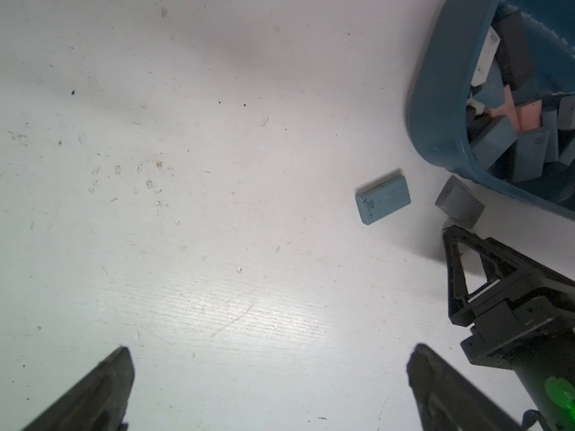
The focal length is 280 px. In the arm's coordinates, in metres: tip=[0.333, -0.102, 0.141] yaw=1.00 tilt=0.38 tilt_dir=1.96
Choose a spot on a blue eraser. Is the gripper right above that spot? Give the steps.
Blue eraser: at (382, 198)
Going straight down, the gripper lands at: (235, 243)
Offset right in the image ~ 0.123 m
Offset up in the image ~ 0.031 m
Image right, in the arm's axes = (cos(yaw), sin(yaw)) = (cos(1.00), sin(1.00)) = (0.540, 0.841)
Image up, in the arm's axes = (-sin(yaw), cos(yaw)) = (-0.841, 0.540)
Move = offset right * image right + offset up * image up = 0.123 * (0.540, 0.841) + 0.031 * (-0.841, 0.540) = (0.040, 0.120) m
New position = tip + move = (0.333, -0.102) + (0.040, 0.120) = (0.373, 0.018) m
Length of the move = sqrt(0.040**2 + 0.120**2) = 0.126 m
Lined up (within 0.02 m)? 0.126 >= 0.02, so no
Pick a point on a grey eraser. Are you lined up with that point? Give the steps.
Grey eraser: at (459, 207)
Going straight down, the gripper lands at: (235, 243)
Offset right in the image ~ 0.206 m
Offset up in the image ~ 0.021 m
Image right, in the arm's axes = (cos(yaw), sin(yaw)) = (cos(1.00), sin(1.00)) = (0.540, 0.841)
Image up, in the arm's axes = (-sin(yaw), cos(yaw)) = (-0.841, 0.540)
Move = offset right * image right + offset up * image up = 0.206 * (0.540, 0.841) + 0.021 * (-0.841, 0.540) = (0.094, 0.185) m
New position = tip + move = (0.333, -0.102) + (0.094, 0.185) = (0.427, 0.083) m
Length of the move = sqrt(0.094**2 + 0.185**2) = 0.208 m
Lined up (within 0.02 m)? 0.208 >= 0.02, so no
